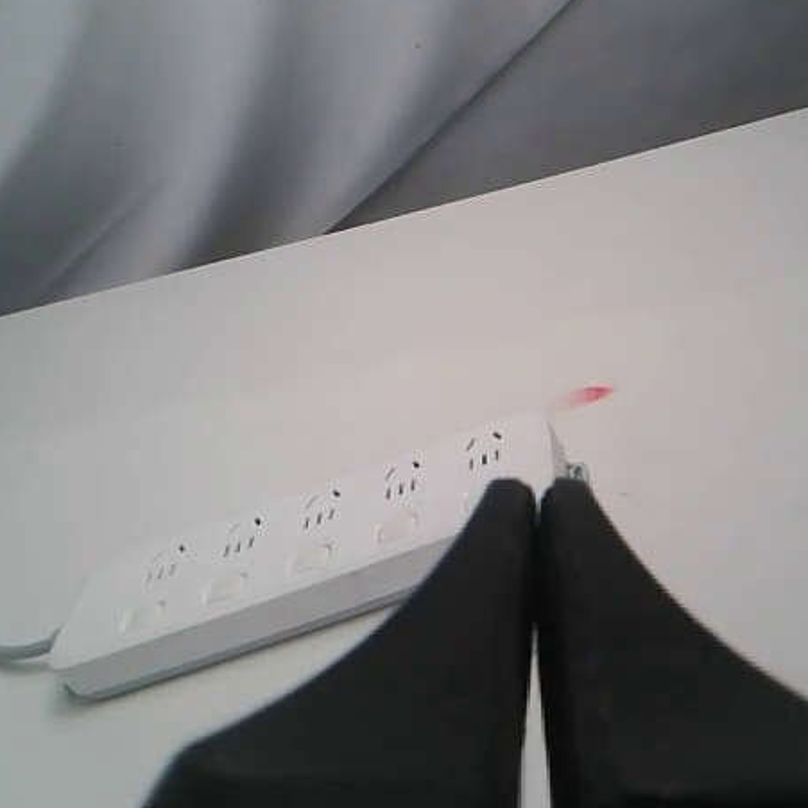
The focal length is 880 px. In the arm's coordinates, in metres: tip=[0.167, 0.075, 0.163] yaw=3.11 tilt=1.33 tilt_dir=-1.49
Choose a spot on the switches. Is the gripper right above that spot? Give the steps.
Switches: at (314, 556)
Spot straight below the gripper: below the image
Error right in the image ~ -0.164 m
Error up in the image ~ 0.184 m
Image right, in the arm's axes = (cos(yaw), sin(yaw)) = (cos(3.11), sin(3.11)) = (-1.000, 0.032)
Image up, in the arm's axes = (-sin(yaw), cos(yaw)) = (-0.032, -1.000)
Move = error right * image right + error up * image up = -0.164 * (-1.000, 0.032) + 0.184 * (-0.032, -1.000) = (0.158, -0.189) m
Target = tip + move = (0.167, 0.075) + (0.158, -0.189) = (0.325, -0.114) m
Length of the move = sqrt(0.158**2 + (-0.189)**2) = 0.246 m
Lined up (within 0.02 m)? 0.246 >= 0.02, so no
